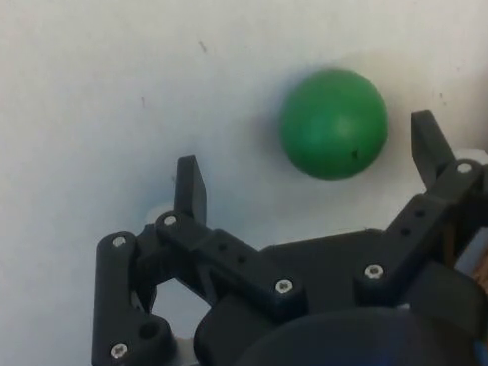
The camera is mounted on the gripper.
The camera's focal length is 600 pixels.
Q1. What's the actual width across the green ball?
a) 2.5 centimetres b) 12.1 centimetres c) 7.1 centimetres d) 4.2 centimetres
A1. d)

Q2. How far back from the lens is the green ball?
a) 22.7 centimetres b) 36.6 centimetres c) 14.1 centimetres
A2. a)

